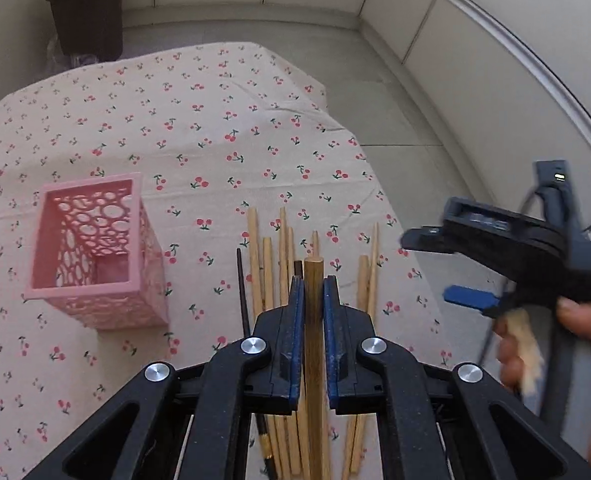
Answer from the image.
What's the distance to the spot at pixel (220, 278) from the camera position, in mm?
254 millimeters
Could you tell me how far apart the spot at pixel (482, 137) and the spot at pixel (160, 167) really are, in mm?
704 millimeters
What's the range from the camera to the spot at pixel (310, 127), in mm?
356 millimeters
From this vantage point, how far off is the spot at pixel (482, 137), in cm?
62.3 centimeters
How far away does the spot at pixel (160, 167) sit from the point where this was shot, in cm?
28.6 centimeters
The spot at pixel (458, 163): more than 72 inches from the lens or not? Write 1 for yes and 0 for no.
0
